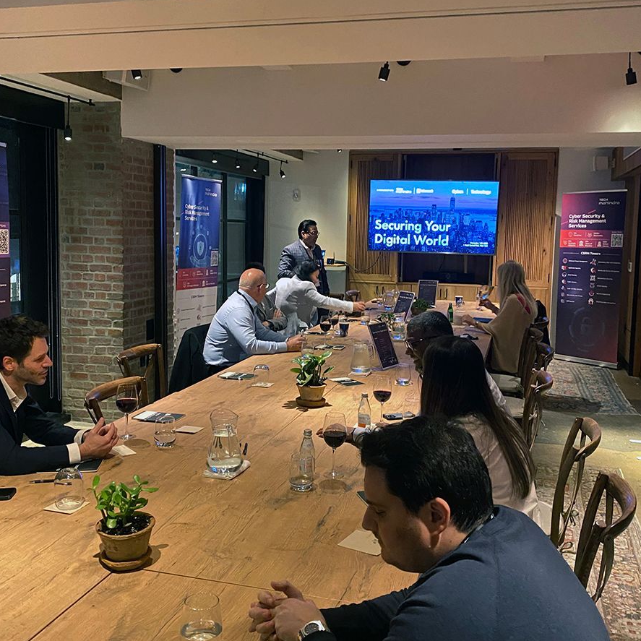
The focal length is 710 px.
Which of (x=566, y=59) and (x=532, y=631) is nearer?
(x=532, y=631)

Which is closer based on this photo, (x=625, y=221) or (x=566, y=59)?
(x=566, y=59)

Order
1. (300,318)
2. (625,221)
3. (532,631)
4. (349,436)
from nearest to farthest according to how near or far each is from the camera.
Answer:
(532,631) < (349,436) < (300,318) < (625,221)

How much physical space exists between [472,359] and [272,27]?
1.46m

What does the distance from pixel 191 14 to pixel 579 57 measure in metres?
3.62

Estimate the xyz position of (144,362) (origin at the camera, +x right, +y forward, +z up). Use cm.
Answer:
(-106, 428, -25)

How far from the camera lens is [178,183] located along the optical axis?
727 cm

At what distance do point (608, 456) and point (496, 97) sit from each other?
112 inches

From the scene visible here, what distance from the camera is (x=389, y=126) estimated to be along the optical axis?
560cm

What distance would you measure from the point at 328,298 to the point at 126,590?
17.6 ft

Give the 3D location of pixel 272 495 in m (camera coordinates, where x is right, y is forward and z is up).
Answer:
(-0.16, 2.30, -0.57)

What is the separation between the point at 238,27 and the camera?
272 cm

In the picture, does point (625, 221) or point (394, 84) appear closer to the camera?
point (394, 84)

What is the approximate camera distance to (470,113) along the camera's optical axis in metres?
5.45

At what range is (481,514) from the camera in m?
1.32

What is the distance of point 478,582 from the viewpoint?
116cm

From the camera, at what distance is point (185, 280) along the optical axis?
719 centimetres

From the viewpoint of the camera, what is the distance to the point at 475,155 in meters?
10.5

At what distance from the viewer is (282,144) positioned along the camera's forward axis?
20.6ft

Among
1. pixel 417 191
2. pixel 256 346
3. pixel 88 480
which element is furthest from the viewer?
pixel 417 191

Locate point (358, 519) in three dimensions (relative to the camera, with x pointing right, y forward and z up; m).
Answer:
(0.11, 2.12, -0.60)

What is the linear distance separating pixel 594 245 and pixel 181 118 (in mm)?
5752

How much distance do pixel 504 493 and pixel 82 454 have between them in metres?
1.46
